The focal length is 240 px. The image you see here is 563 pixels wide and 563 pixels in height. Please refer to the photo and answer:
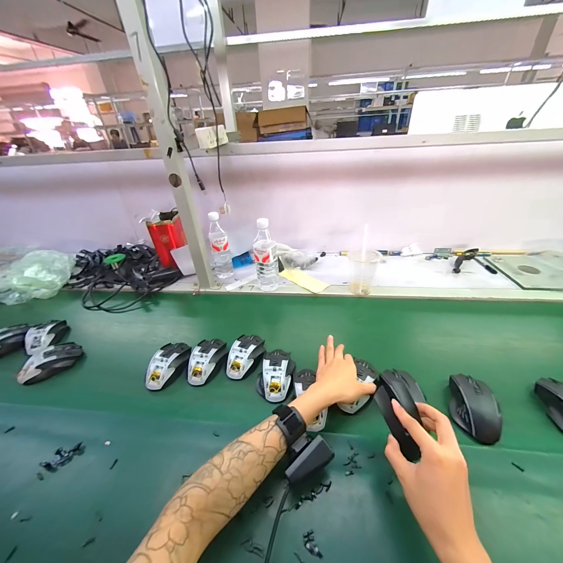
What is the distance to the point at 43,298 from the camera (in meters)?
0.81

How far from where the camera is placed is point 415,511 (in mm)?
268

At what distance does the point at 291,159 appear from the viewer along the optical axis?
882 mm

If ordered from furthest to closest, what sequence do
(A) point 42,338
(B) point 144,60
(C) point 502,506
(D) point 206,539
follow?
1. (A) point 42,338
2. (B) point 144,60
3. (C) point 502,506
4. (D) point 206,539

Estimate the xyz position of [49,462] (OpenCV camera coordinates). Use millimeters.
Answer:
(-376, 293, 391)

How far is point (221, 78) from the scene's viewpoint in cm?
92.7

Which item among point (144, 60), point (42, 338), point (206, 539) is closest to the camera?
point (206, 539)

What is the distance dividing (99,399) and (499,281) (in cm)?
111.7

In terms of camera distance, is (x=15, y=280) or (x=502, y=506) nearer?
(x=502, y=506)

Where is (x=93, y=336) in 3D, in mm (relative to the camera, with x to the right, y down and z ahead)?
(-512, 149, 656)

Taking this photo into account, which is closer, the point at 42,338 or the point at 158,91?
the point at 158,91

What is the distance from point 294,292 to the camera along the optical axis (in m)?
0.76

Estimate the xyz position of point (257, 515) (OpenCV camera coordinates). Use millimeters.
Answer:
(-33, 319, 329)

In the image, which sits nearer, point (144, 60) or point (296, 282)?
point (144, 60)

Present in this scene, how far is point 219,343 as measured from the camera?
578 mm

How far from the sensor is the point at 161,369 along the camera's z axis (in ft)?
1.69

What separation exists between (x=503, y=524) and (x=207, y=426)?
18.44 inches

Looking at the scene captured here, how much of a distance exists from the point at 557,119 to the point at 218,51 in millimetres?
1267

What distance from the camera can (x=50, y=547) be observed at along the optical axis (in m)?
0.31

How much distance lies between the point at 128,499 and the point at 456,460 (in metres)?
0.45

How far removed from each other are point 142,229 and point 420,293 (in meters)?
1.09

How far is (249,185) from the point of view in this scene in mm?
903

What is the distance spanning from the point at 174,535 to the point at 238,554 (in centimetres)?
10.9
